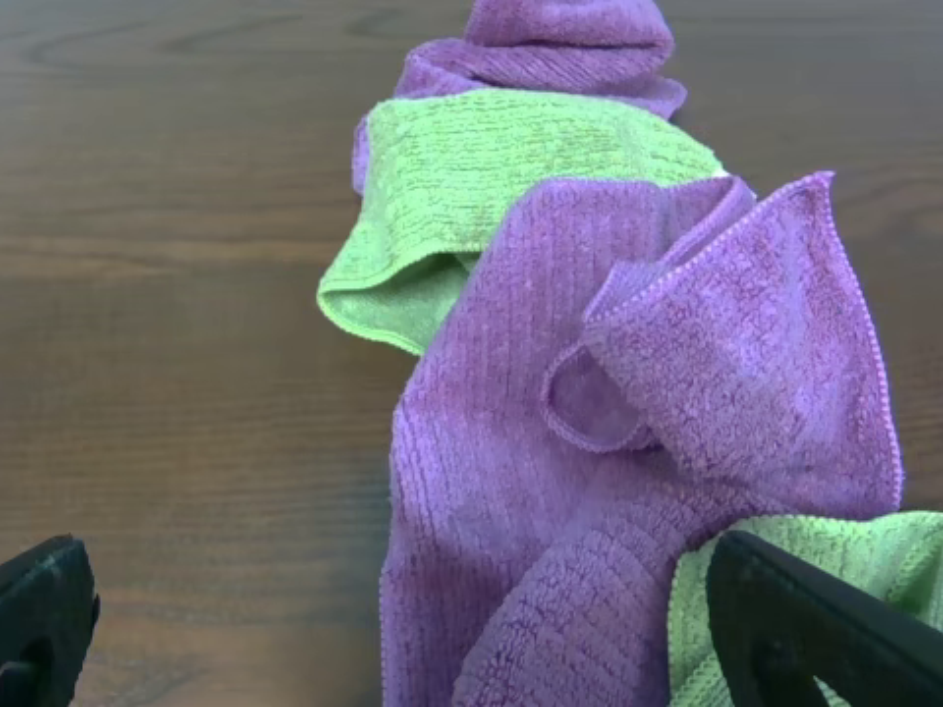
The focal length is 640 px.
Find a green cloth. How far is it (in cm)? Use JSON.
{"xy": [468, 146], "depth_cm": 26.3}
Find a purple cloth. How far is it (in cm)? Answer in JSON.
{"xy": [643, 403], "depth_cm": 18.4}
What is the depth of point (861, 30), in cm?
45.8
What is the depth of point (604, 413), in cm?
22.6
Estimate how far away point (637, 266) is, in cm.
21.3
